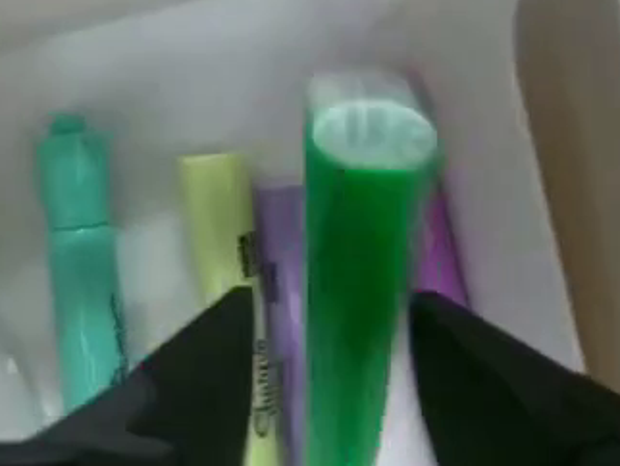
1. Self-check: in my camera frame, up or down to aim at the teal marker @ x=72, y=153?
up
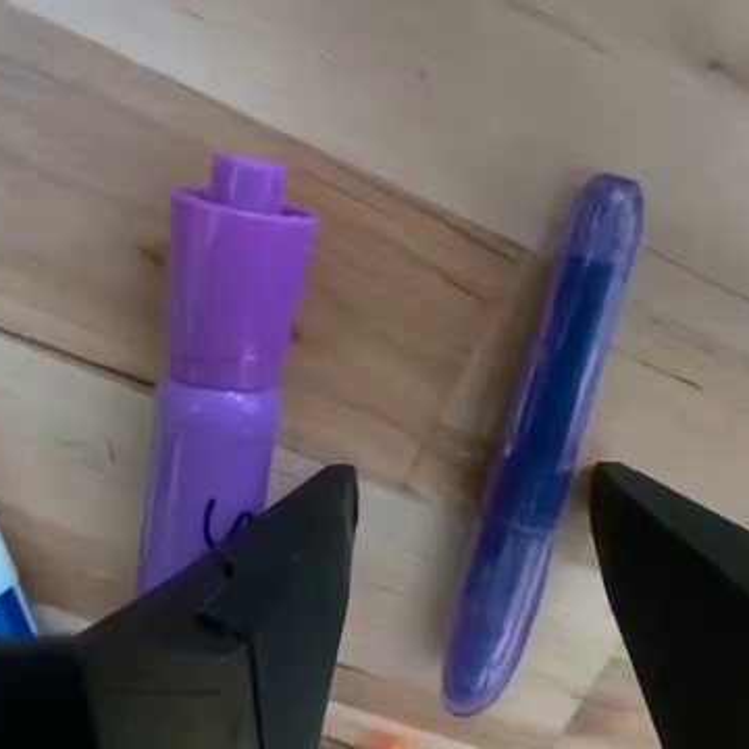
2. Self-check: in my camera frame, up or down to aim at the purple marker @ x=240, y=259?
up
